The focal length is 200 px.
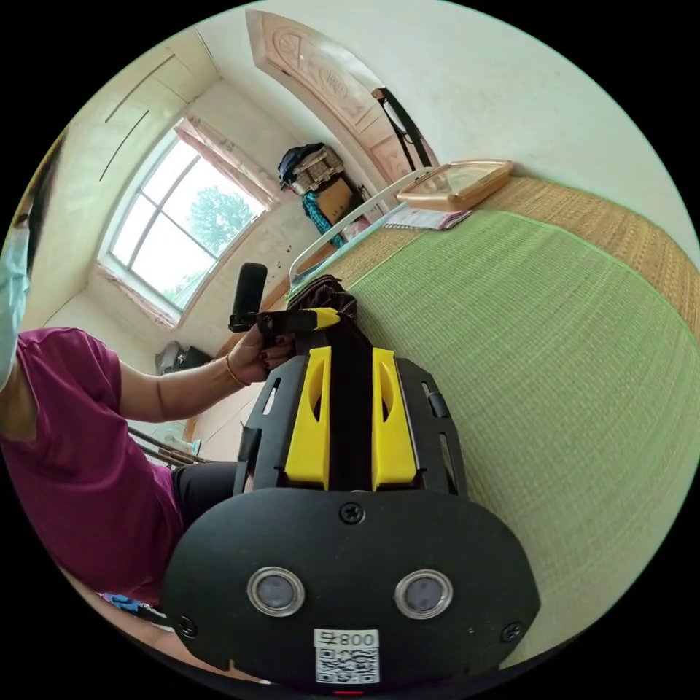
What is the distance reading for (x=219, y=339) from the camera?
3.980 meters

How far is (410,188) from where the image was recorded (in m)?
0.793

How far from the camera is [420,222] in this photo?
2.197 ft

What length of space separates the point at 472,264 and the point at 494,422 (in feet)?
1.302

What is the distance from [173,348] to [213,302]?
4.869ft

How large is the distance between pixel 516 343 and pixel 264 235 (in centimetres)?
393.0

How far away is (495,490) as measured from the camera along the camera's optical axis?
0.208 m

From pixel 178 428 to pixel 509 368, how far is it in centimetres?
474.6

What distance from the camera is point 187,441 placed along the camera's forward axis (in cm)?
294.2

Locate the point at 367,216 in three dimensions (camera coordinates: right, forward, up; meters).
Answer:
(0.194, 2.250, 1.783)

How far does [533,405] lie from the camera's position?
9.13 inches

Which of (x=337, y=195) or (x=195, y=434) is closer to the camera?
(x=337, y=195)

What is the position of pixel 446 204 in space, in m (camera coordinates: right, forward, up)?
(0.334, 0.564, 0.539)

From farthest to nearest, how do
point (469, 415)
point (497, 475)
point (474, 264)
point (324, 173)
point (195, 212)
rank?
point (195, 212), point (324, 173), point (474, 264), point (469, 415), point (497, 475)

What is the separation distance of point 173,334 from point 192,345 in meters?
0.522

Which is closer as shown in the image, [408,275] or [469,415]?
[469,415]

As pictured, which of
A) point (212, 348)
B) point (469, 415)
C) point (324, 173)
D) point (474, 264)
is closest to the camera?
point (469, 415)

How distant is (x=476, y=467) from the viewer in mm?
244

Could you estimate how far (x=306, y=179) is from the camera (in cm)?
184.6

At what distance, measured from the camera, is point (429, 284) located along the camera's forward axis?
505mm

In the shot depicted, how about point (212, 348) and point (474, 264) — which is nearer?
point (474, 264)

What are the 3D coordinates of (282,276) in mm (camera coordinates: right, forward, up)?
(-1345, 3622, 1527)

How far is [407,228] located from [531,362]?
2.389ft
